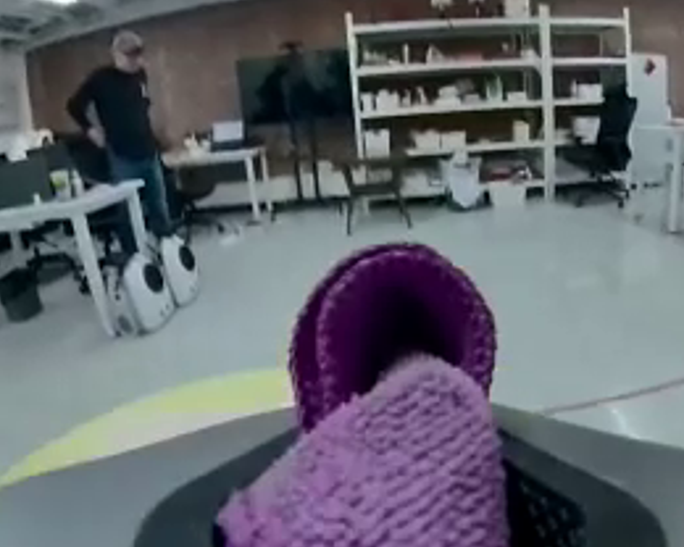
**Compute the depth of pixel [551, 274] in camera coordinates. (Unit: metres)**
roughly 2.052 metres

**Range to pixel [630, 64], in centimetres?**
roughly 289.2 centimetres

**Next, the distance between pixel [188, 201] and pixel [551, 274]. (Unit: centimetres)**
roughly 300.0 centimetres

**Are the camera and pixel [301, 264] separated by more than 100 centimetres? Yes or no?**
yes

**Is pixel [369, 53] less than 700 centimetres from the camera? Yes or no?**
yes

